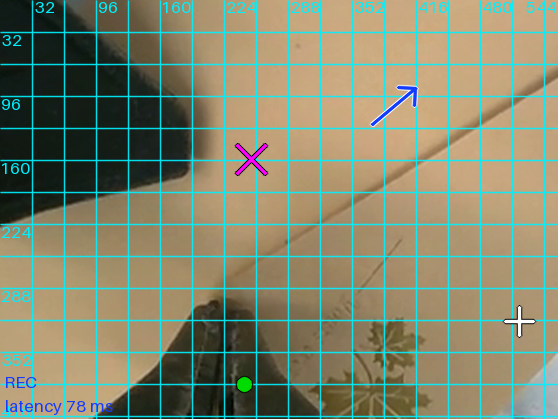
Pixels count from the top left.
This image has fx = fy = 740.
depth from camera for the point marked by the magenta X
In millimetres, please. about 140 millimetres
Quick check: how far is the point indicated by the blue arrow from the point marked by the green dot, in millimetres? about 60 millimetres
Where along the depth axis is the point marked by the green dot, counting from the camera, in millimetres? about 101 millimetres
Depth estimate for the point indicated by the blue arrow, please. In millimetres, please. about 129 millimetres
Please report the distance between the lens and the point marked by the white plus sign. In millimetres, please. about 142 millimetres
